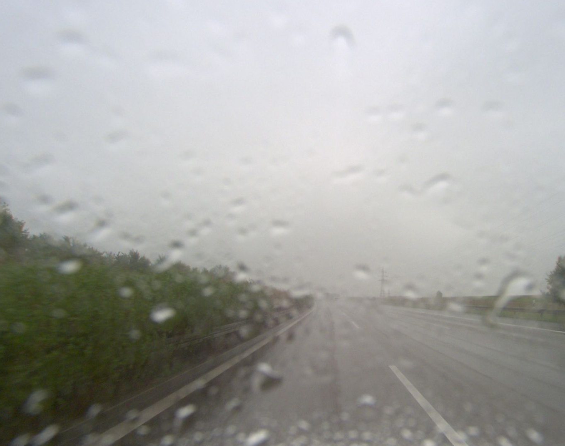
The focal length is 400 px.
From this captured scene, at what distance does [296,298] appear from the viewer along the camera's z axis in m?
42.2

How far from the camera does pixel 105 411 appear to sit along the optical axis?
5.23 m

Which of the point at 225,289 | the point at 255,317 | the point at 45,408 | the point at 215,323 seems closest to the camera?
the point at 45,408

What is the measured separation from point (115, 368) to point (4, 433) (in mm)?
1736

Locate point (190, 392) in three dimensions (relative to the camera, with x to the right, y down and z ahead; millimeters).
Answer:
(-1551, 2848, 6731)

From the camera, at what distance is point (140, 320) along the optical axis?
7.28m

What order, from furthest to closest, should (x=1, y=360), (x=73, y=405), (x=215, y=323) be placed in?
(x=215, y=323) > (x=73, y=405) > (x=1, y=360)

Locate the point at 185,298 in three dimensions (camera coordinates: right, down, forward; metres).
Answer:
(-2.19, 1.75, 9.52)

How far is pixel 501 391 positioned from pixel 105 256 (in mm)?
6605

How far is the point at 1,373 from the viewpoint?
4.43 metres

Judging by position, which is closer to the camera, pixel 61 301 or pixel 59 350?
pixel 59 350

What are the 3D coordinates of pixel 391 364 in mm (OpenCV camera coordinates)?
(2498, 3162, 8592)

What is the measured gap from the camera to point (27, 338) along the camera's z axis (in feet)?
15.0

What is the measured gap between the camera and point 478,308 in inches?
1411

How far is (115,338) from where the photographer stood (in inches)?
253

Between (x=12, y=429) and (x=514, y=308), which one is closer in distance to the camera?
(x=12, y=429)

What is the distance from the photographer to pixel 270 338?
614 inches

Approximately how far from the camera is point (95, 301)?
6.53m

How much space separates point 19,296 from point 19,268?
20.5 inches

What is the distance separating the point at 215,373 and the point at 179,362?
758 millimetres

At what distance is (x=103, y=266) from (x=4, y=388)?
8.98 feet

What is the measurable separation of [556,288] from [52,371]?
5888cm

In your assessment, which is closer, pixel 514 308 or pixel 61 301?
pixel 61 301
